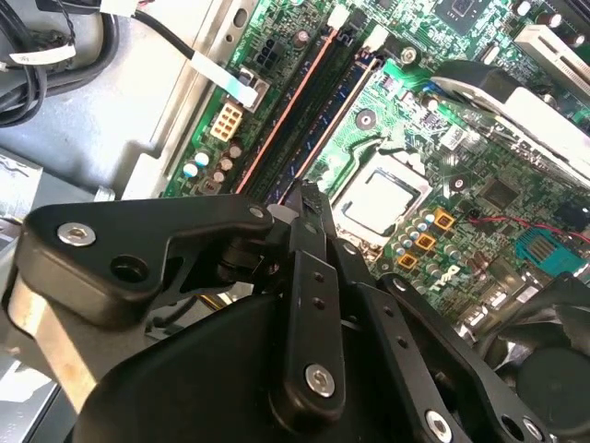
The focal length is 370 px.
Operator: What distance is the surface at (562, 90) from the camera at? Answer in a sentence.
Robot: In this image, the depth of the surface at (562, 90) is roughly 203 millimetres.
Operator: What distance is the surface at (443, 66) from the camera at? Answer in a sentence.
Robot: In this image, the depth of the surface at (443, 66) is roughly 168 millimetres.
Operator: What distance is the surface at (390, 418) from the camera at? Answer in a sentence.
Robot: In this image, the depth of the surface at (390, 418) is roughly 68 millimetres.
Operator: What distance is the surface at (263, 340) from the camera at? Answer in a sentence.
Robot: In this image, the depth of the surface at (263, 340) is roughly 75 millimetres.
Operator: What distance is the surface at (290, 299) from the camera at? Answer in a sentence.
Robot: In this image, the depth of the surface at (290, 299) is roughly 81 millimetres.
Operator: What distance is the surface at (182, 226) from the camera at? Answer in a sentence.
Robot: In this image, the depth of the surface at (182, 226) is roughly 86 millimetres.
